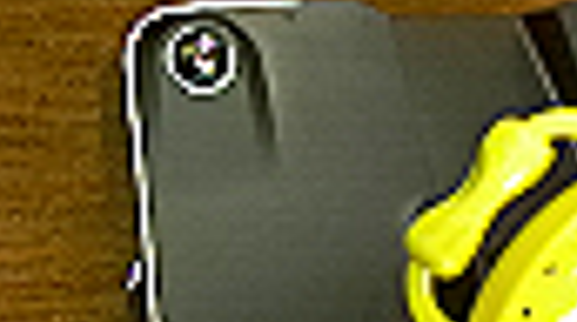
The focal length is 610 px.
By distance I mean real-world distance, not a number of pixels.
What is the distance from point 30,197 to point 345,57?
0.984 ft

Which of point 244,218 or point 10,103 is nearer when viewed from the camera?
point 244,218

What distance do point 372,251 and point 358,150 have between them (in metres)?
0.084

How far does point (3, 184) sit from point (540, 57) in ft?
1.756

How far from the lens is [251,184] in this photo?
0.462 metres

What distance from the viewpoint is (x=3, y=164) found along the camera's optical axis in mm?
574

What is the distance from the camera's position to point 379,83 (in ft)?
1.693

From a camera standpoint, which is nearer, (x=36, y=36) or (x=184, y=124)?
(x=184, y=124)

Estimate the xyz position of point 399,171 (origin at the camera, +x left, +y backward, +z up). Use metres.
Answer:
(-0.090, -0.488, -0.008)

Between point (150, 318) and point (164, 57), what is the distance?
0.195m

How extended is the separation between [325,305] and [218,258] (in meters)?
0.083

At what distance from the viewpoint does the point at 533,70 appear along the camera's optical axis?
61.7 centimetres

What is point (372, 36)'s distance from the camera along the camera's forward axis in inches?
21.06

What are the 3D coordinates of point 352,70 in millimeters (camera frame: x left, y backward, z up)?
(-55, -517, 77)

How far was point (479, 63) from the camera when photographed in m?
0.606

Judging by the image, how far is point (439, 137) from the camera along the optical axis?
54.8 cm

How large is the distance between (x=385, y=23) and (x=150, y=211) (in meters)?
0.263

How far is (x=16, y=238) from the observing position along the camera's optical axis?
55.3 cm

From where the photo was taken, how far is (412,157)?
1.623 ft

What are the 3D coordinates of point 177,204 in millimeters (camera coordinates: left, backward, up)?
(78, -449, -31)
